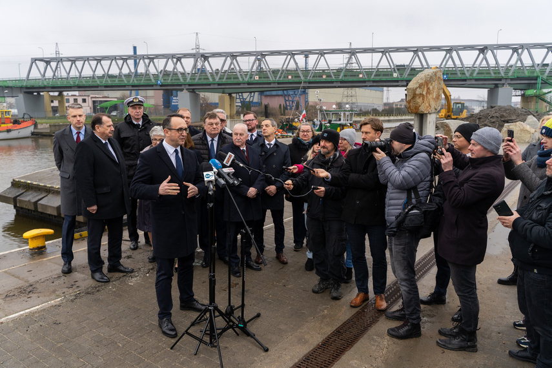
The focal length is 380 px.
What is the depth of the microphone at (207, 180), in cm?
324.8
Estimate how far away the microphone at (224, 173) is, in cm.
331.4
